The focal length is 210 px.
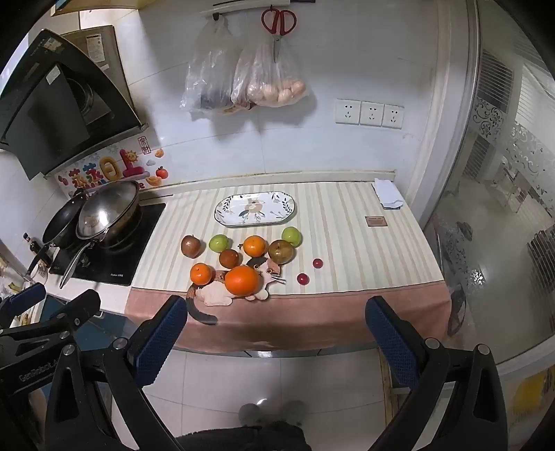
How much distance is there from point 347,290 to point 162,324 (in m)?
0.507

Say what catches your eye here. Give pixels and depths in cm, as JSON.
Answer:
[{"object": "empty oval patterned plate", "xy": [255, 209], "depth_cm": 74.4}]

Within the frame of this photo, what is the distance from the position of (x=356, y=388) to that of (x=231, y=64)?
59.81 inches

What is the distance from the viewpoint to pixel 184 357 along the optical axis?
1.101m

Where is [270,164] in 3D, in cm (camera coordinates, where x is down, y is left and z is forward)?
(-27.4, 2.1, 79.4)

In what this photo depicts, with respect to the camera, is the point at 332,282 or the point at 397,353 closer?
the point at 397,353

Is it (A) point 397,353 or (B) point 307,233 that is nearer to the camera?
(A) point 397,353

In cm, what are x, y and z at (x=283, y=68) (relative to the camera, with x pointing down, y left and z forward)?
(-46.6, -2.2, 46.3)

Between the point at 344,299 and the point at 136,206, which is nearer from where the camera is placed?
the point at 344,299

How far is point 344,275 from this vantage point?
553mm

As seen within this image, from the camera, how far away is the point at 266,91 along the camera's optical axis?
1.644 ft

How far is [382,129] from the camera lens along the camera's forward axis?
2.141ft

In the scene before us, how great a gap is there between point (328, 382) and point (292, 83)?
4.464 feet

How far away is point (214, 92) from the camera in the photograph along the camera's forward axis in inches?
18.72

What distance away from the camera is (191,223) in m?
0.736

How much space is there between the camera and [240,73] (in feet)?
1.486

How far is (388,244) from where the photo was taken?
23.97 inches

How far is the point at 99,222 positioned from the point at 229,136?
55.7 centimetres
